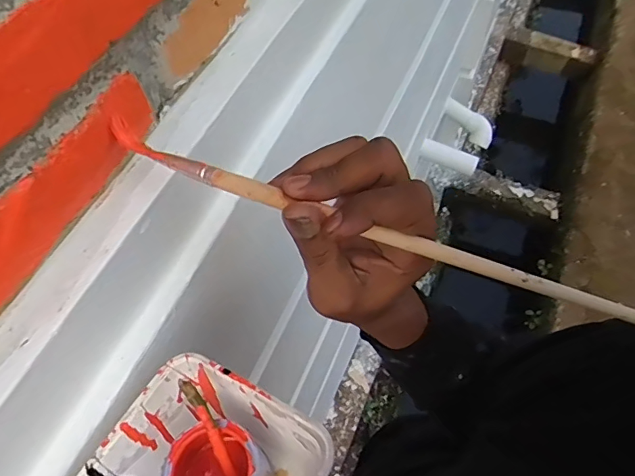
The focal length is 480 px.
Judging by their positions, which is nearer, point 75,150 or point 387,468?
point 75,150

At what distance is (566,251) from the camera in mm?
1546

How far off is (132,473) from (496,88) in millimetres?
2259

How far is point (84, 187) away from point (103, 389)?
12.6cm

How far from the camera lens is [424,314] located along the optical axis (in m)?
0.362

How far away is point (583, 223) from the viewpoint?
1565mm

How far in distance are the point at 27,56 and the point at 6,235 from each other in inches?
3.31

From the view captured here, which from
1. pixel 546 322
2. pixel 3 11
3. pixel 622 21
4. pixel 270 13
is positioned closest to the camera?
pixel 3 11

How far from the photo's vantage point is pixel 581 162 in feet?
5.571

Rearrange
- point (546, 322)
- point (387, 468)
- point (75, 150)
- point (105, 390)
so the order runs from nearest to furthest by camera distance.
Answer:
point (75, 150)
point (105, 390)
point (387, 468)
point (546, 322)

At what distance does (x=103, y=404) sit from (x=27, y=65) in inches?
7.71

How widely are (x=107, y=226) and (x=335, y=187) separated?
0.453ft

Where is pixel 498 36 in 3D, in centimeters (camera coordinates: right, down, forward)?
(79.8, -88.4, 207.5)

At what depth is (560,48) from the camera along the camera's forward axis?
2034mm

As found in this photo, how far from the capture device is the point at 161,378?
0.971 feet

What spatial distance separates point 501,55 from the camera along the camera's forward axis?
2.187m

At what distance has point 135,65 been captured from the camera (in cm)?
28.1

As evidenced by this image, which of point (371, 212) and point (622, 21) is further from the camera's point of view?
point (622, 21)

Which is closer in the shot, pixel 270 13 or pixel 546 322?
pixel 270 13

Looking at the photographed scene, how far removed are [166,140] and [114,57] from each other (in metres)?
0.062

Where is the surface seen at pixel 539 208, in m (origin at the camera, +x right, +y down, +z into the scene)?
(0.817, -0.108, 1.733)

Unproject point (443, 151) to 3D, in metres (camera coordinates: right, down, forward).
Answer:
(0.359, -0.244, 1.340)

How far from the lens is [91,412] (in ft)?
0.958
